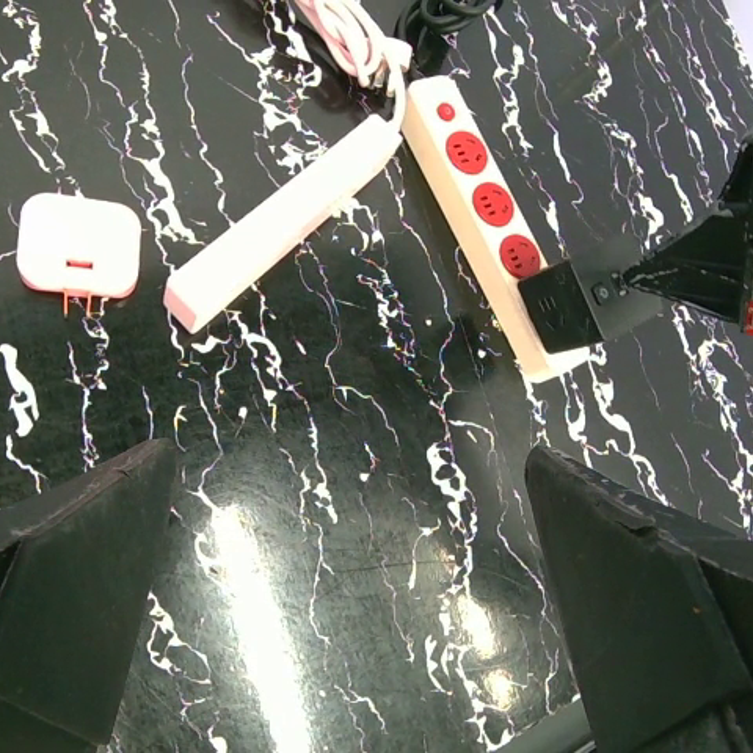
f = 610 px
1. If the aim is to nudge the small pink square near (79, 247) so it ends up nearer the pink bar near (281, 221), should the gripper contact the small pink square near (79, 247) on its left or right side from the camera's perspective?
Left.
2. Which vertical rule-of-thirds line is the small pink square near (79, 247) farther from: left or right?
Right.
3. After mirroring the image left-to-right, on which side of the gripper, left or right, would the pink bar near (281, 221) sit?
Right.
